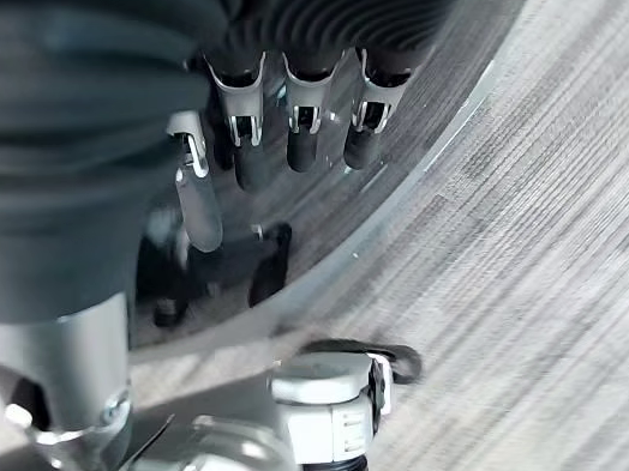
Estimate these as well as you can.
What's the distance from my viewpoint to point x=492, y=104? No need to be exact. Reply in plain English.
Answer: In camera coordinates, point x=492, y=104 has a depth of 62 centimeters.
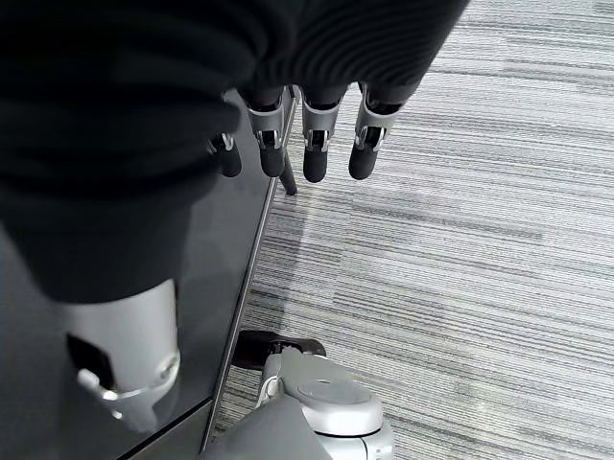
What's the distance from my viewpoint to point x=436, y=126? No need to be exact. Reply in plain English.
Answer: In camera coordinates, point x=436, y=126 has a depth of 57 centimeters.
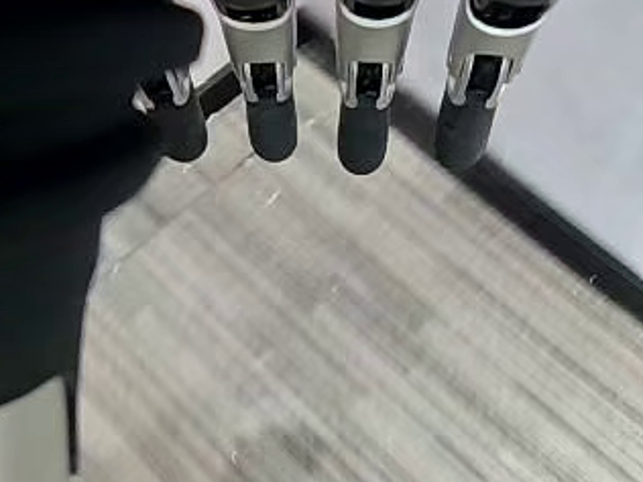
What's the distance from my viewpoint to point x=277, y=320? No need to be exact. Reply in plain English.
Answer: In camera coordinates, point x=277, y=320 has a depth of 61 centimeters.
